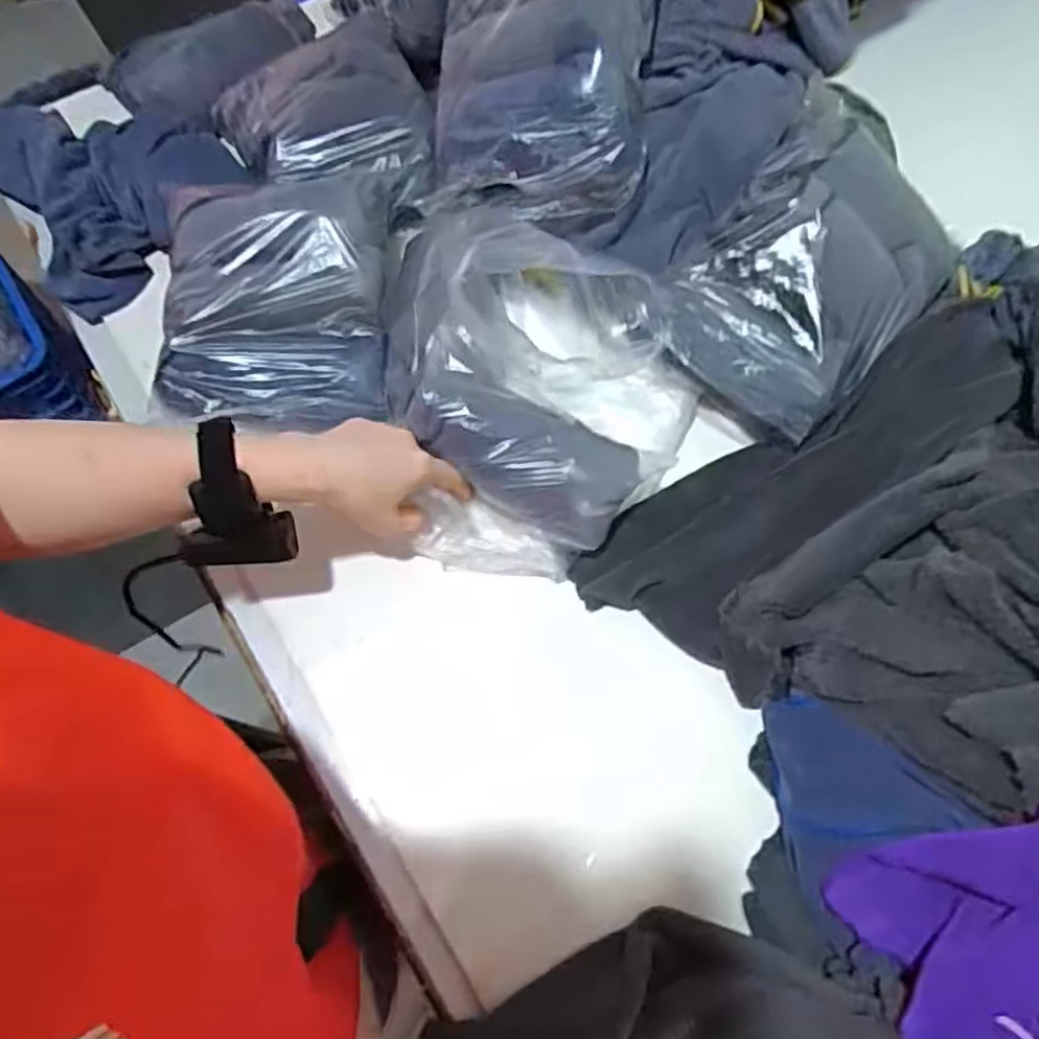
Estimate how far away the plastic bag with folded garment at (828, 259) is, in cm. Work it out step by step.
Edge pixels: (885, 121), (690, 378)
Real size ≈ 25.4 cm
Size in the image = √((885 - 690)² + (378 - 121)²) = 323 px
Focal length ≈ 760 px
Distance from the camera = focal length × real size / size in the image = 760 × 25.4 / 323 = 59.8 cm
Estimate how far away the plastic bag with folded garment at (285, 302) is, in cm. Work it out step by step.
Edge pixels: (269, 183), (269, 430)
Real size ≈ 19.8 cm
Size in the image = 430 - 183 = 247 px
Distance from the camera = focal length × real size / size in the image = 760 × 19.8 / 247 = 60.9 cm
